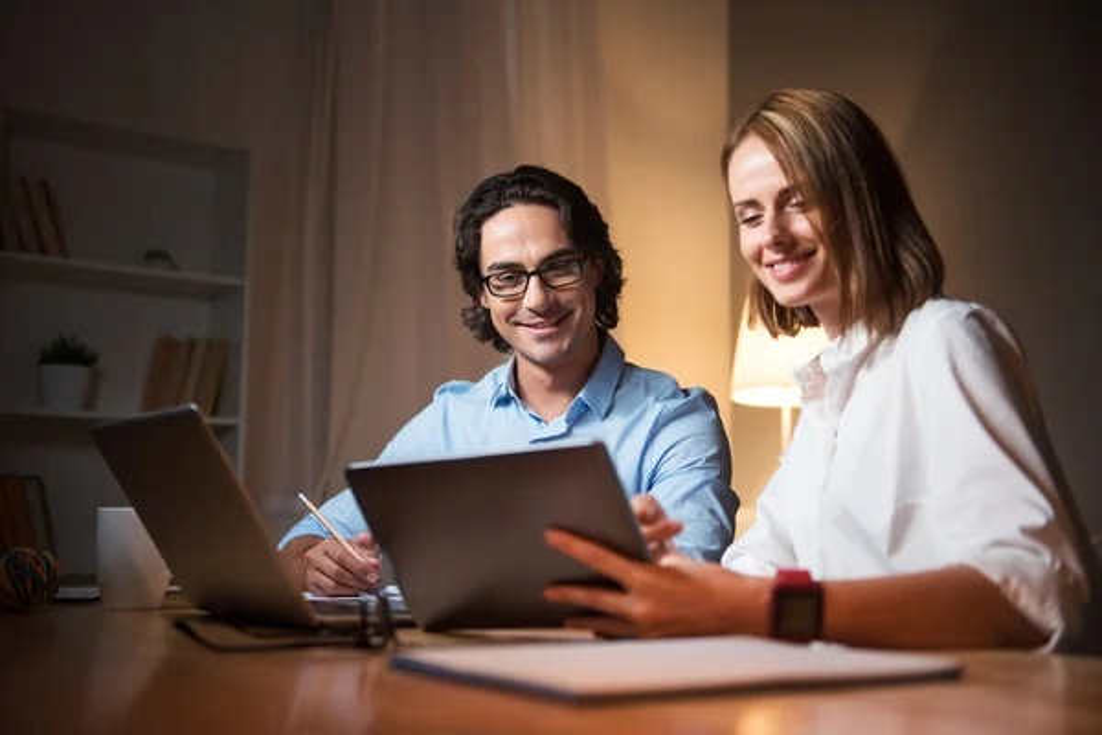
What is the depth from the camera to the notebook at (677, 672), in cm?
69.2
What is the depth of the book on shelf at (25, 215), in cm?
328.5
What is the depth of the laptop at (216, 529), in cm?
119.4
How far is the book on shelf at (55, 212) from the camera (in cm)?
333.6
